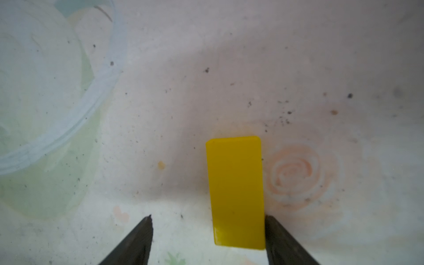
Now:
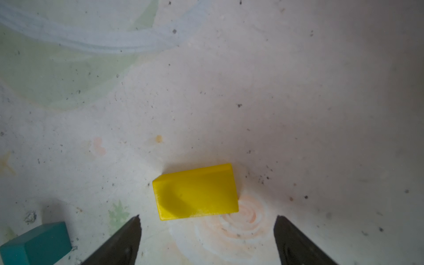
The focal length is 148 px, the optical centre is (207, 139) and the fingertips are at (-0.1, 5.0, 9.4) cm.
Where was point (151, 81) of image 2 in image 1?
[122, 120]
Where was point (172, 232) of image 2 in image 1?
[237, 250]
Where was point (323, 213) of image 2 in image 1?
[387, 95]
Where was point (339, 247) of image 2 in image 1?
out of view
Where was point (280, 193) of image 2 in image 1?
[316, 116]
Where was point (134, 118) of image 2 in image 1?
[130, 164]
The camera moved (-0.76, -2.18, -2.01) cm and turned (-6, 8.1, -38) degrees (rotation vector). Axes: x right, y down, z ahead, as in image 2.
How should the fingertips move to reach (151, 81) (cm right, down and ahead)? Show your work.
Same point in image 1: (122, 120)
Lens distortion: small
With the camera's turn undone = (122, 120) rotated by (6, -8.1, 38) degrees = (129, 40)
Shift in y = 40 - 81 = -41 px
Pixels from centre = 40 - 139 = -99 px
Depth = (focal length * move down - pixels from centre * move ahead) / shift = (148 * (-2.18) - (-99) * (-2.01)) / (-41) = (-322.64 - 198.99) / (-41) = -521.63 / (-41) = 12.7 cm
Right of the camera: about -4.8 cm
Down from the camera: about -4.7 cm
From the fingertips = (right, down, depth) - fingertips = (-4.8, -4.7, 12.7) - (-0.1, 5.0, 9.4) = (-4.7, -9.7, 3.3) cm
Between the fingers? no
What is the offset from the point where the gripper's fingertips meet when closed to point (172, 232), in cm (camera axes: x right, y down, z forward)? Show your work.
Same point in image 1: (237, 250)
Lens distortion: small, but non-square pixels can throw off triangulation
Depth by eye: about 13.0 cm
Right of the camera: about -3.1 cm
Down from the camera: about 7.6 cm
From the fingertips = (right, down, depth) - fingertips = (-3.1, 7.6, 13.0) - (-0.1, 5.0, 9.4) = (-3.0, 2.6, 3.6) cm
Between the fingers? no
